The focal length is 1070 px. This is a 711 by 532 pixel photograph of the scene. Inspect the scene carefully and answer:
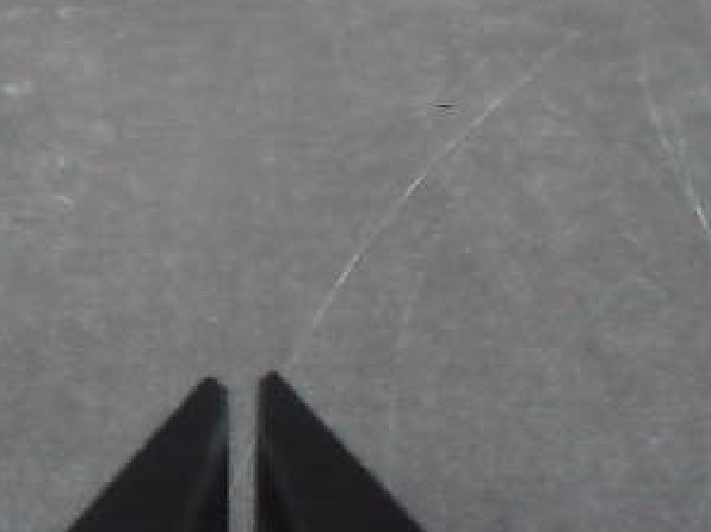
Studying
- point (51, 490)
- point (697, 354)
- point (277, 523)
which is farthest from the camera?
point (697, 354)

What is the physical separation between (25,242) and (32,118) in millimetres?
87

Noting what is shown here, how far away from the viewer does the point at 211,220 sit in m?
0.382

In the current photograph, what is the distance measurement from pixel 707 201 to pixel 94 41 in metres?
0.275

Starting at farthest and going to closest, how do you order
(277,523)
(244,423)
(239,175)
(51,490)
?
1. (239,175)
2. (244,423)
3. (51,490)
4. (277,523)

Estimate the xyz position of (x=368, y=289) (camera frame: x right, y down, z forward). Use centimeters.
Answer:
(0.4, 0.8, 36.2)

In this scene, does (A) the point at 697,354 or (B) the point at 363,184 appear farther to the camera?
(B) the point at 363,184

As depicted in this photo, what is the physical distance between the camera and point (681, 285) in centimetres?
38.5

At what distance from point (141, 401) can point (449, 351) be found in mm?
96

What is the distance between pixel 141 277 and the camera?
13.83 inches

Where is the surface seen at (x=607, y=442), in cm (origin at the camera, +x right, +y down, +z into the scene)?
(6.9, 4.9, 31.8)

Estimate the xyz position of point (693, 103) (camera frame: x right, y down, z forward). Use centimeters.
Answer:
(15.1, -7.4, 50.2)

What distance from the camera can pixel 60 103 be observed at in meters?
0.439

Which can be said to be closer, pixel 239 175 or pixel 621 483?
pixel 621 483

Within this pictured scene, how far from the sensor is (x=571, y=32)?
0.556 m

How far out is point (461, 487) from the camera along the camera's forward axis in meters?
0.297

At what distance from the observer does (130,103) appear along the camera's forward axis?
17.55 inches

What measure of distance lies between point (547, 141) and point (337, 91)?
3.64 inches

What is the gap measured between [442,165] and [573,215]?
0.178ft

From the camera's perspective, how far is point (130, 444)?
292 millimetres

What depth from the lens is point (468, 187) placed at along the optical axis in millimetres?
421

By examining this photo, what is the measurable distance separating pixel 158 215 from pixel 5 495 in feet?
0.437

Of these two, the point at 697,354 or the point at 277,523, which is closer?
the point at 277,523
